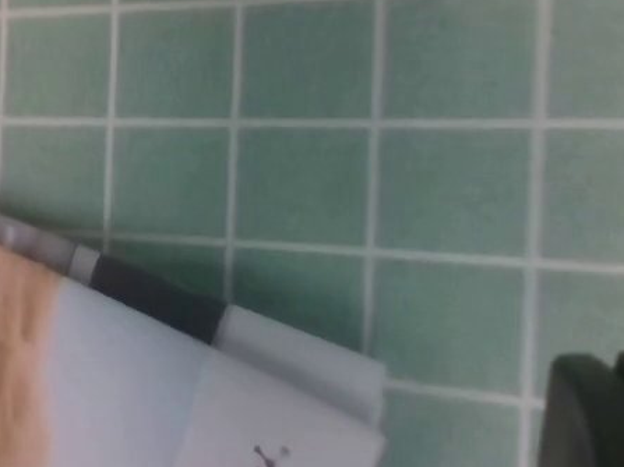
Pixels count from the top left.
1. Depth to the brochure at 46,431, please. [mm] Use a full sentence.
The depth of the brochure at 46,431 is 276 mm.
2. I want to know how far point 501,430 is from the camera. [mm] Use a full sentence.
From the lens, point 501,430 is about 254 mm away.
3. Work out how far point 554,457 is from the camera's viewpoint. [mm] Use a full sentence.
Point 554,457 sits 112 mm from the camera.
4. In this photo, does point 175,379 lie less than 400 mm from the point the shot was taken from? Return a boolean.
true
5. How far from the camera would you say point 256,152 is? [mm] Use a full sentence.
Point 256,152 has a depth from the camera of 287 mm.
